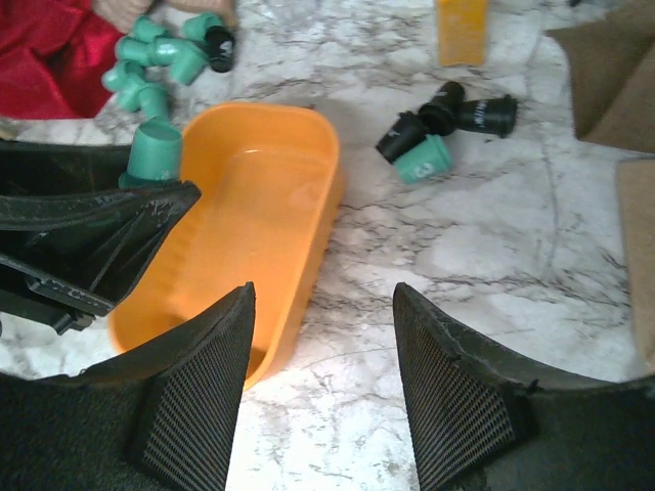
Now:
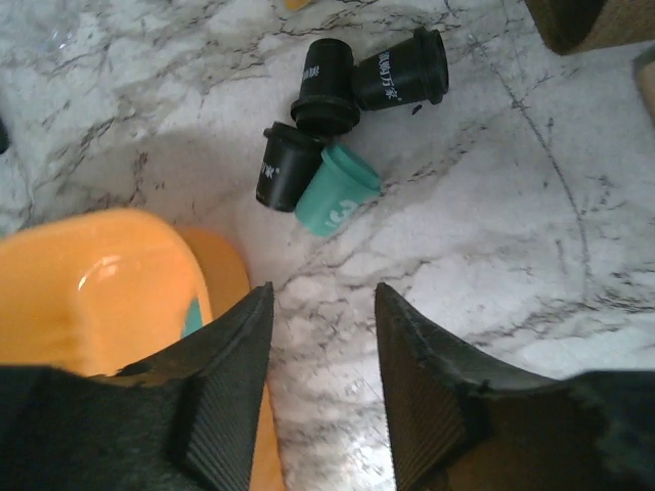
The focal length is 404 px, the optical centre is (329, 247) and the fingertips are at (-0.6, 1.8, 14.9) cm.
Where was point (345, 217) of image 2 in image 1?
[422, 176]
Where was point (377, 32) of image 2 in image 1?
[483, 94]
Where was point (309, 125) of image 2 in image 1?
[427, 118]
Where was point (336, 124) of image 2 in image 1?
[441, 125]
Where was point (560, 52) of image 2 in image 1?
[579, 139]
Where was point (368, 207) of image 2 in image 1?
[435, 182]
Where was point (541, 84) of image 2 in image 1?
[563, 154]
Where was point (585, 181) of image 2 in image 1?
[568, 213]
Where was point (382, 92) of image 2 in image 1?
[473, 119]
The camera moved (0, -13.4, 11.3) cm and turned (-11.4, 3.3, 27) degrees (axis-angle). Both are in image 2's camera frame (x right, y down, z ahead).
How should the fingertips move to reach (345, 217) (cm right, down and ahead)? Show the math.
In image 1: (422, 176)
Lens distortion: small
With the camera's turn undone = (422, 176) rotated by (11.4, -3.3, -27) degrees = (340, 61)
Disparity in y = 61 − 217 = -156 px
Pixels from centre = 61 − 247 = -186 px
Depth = (focal length × move down − pixels from centre × move ahead) ÷ disparity = (404 × (-13.4) − (-186) × 11.3) ÷ (-156) = (-5413.6 − (-2101.8)) ÷ (-156) = -3311.8 ÷ (-156) = 21.2 cm
Right of the camera = (x − centre x) × depth ÷ focal length = (345 − 329) × 21.2 ÷ 404 = 0.8 cm
Down from the camera = (y − centre y) × depth ÷ focal length = (217 − 247) × 21.2 ÷ 404 = -1.6 cm
From the fingertips = (right, down, depth) − fingertips = (0.8, -1.6, 21.2) − (-0.6, 1.8, 14.9) = (1.4, -3.4, 6.3) cm
Between the fingers? no
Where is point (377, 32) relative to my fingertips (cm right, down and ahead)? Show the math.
In image 1: (483, 94)
Lens distortion: small
With the camera's turn undone = (483, 94) rotated by (11.4, -3.3, -27) degrees = (360, -57)
Disparity in y = -57 − 32 = -89 px
Pixels from centre = -57 − 247 = -304 px
Depth = (focal length × move down − pixels from centre × move ahead) ÷ disparity = (404 × (-13.4) − (-304) × 11.3) ÷ (-89) = (-5413.6 − (-3435.2)) ÷ (-89) = -1978.4 ÷ (-89) = 22.2 cm
Right of the camera = (x − centre x) × depth ÷ focal length = (377 − 329) × 22.2 ÷ 404 = 2.6 cm
Down from the camera = (y − centre y) × depth ÷ focal length = (32 − 247) × 22.2 ÷ 404 = -11.8 cm
From the fingertips = (right, down, depth) − fingertips = (2.6, -11.8, 22.2) − (-0.6, 1.8, 14.9) = (3.2, -13.6, 7.3) cm
Between the fingers? no
